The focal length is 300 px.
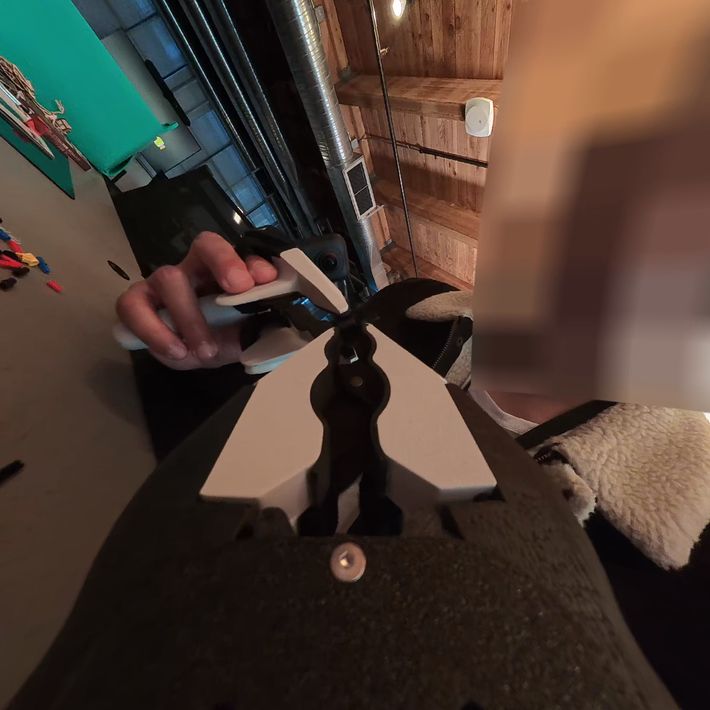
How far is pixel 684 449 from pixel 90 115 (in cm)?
148.1

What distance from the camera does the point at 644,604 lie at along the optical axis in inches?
6.73

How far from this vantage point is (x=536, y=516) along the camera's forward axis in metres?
0.060

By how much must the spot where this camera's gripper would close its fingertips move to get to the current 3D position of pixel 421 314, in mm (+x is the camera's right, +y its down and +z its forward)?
(77, -32, 192)

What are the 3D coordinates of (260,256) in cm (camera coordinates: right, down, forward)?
(-6.4, -6.6, 20.2)

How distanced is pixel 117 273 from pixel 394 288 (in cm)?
39.9

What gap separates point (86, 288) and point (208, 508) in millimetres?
375

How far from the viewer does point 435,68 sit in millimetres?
2774

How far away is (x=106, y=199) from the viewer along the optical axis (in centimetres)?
77.3

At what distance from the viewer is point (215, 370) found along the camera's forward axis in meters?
0.289

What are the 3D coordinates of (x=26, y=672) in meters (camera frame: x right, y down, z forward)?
(-0.105, 0.101, 0.095)

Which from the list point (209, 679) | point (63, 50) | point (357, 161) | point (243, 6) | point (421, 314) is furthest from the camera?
point (243, 6)

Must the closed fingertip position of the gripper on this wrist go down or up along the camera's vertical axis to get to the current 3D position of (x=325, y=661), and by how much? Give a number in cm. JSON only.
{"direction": "down", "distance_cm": 5.5}

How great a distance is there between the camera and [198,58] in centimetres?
481.8

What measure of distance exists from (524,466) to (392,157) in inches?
190.36

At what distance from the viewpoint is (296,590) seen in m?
0.046

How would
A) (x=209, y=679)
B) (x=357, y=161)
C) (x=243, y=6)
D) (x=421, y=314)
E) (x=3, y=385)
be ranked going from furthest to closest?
(x=243, y=6) → (x=357, y=161) → (x=421, y=314) → (x=3, y=385) → (x=209, y=679)

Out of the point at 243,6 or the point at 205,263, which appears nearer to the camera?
the point at 205,263

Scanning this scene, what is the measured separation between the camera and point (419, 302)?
14.34 inches

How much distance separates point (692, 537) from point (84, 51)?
151.4 centimetres

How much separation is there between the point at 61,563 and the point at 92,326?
222 mm

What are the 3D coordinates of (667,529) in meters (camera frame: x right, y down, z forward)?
(0.196, 0.109, 0.186)

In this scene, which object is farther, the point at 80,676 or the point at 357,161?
the point at 357,161

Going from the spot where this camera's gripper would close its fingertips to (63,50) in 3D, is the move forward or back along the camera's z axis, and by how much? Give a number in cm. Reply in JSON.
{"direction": "forward", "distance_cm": 66.3}

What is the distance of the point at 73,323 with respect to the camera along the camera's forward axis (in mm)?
250

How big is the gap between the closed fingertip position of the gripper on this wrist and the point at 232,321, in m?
0.115

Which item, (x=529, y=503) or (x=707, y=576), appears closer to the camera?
(x=529, y=503)
